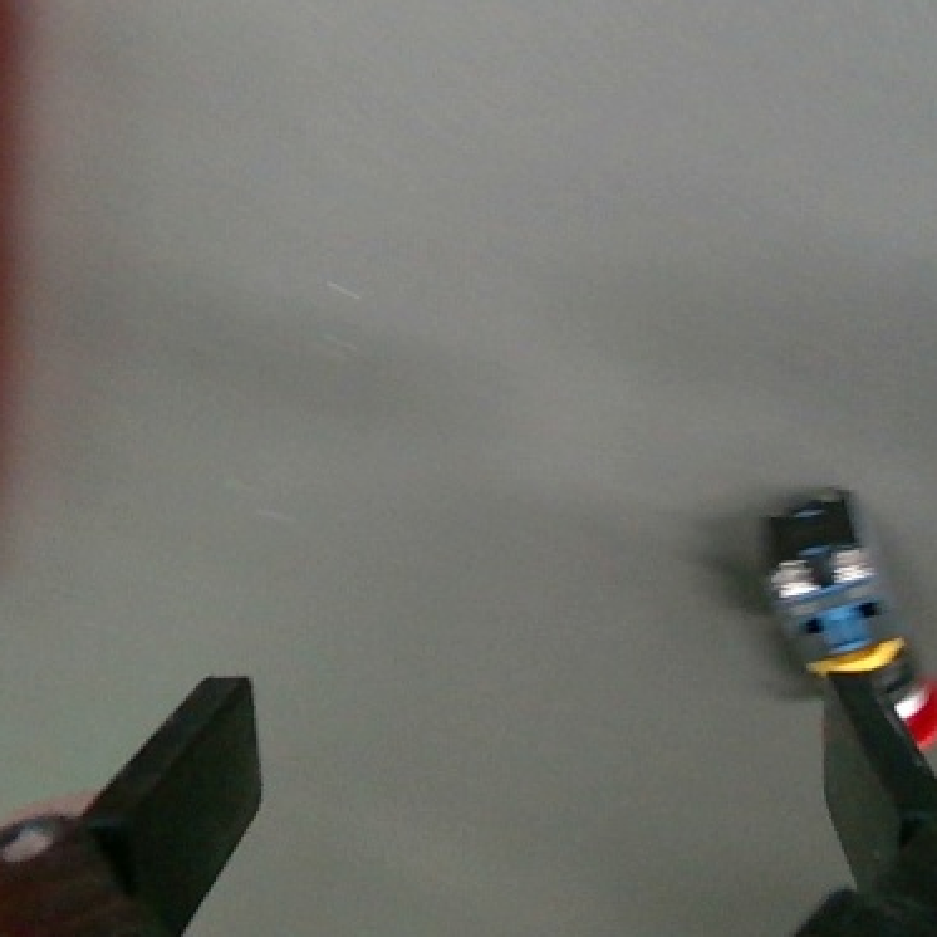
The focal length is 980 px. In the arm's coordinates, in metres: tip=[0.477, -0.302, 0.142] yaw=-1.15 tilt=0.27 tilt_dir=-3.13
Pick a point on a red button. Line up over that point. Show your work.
Red button: at (850, 614)
Where the gripper would land: (622, 410)
Gap right in the image ≈ 0.069 m
Gap up in the image ≈ -0.049 m
Image right, in the arm's axes = (cos(yaw), sin(yaw)) = (cos(-1.15), sin(-1.15)) = (0.408, -0.913)
Image up, in the arm's axes = (-sin(yaw), cos(yaw)) = (0.913, 0.408)
Move = gap right × image right + gap up × image up = 0.069 × (0.408, -0.913) + (-0.049) × (0.913, 0.408) = (-0.017, -0.083) m
New position = tip + move = (0.477, -0.302) + (-0.017, -0.083) = (0.460, -0.385) m
Distance to move = √((-0.017)² + (-0.083)²) = 0.085 m
Lined up before moving (within 0.02 m)? 0.085 ≥ 0.02, so no
